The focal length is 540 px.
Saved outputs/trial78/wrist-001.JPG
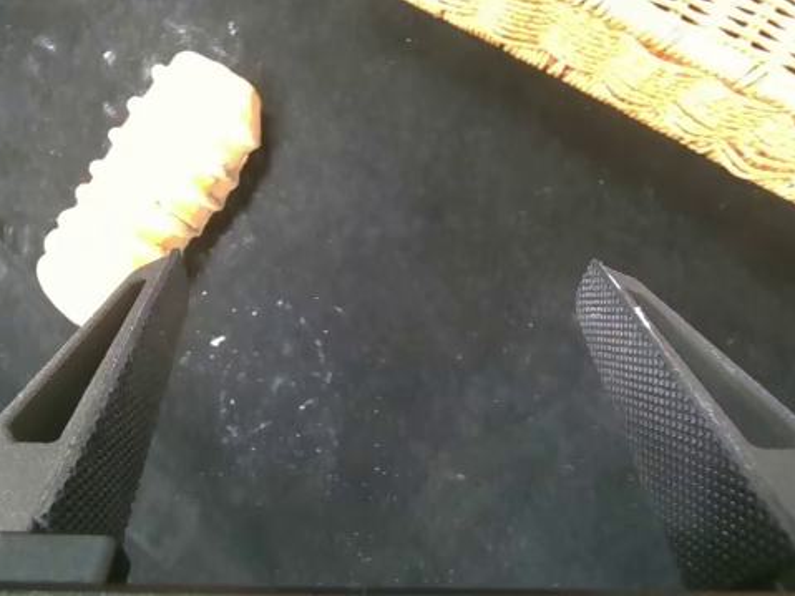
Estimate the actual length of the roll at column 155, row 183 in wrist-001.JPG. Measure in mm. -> 151 millimeters
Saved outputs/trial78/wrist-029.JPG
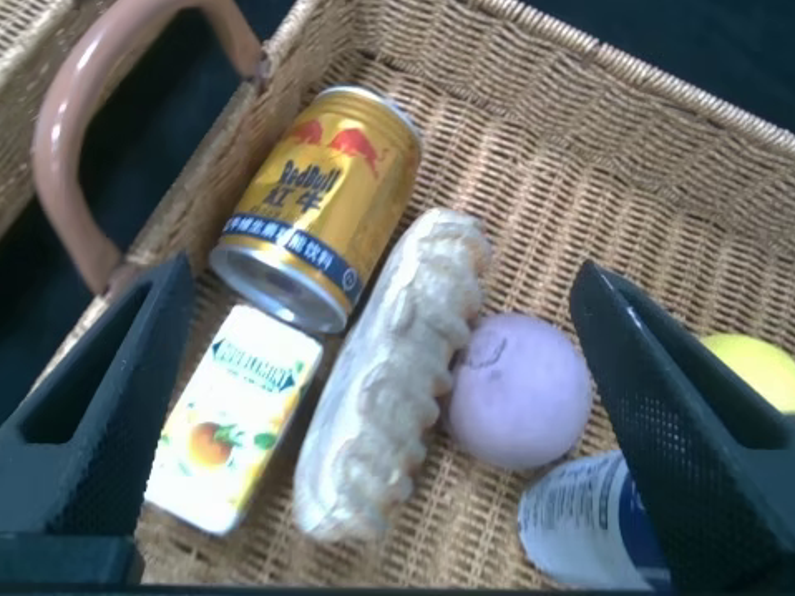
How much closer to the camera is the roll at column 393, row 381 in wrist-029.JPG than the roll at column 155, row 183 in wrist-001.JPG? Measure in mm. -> 68 millimeters
